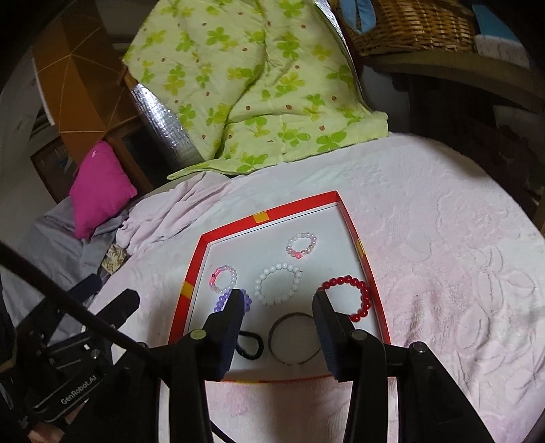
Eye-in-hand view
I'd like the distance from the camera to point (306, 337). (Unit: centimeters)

21.1 cm

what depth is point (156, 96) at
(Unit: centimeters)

68.2 cm

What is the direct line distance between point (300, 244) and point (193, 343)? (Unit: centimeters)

25.4 cm

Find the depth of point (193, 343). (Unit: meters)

0.072 m

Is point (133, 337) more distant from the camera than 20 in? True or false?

False

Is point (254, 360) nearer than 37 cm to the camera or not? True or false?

True

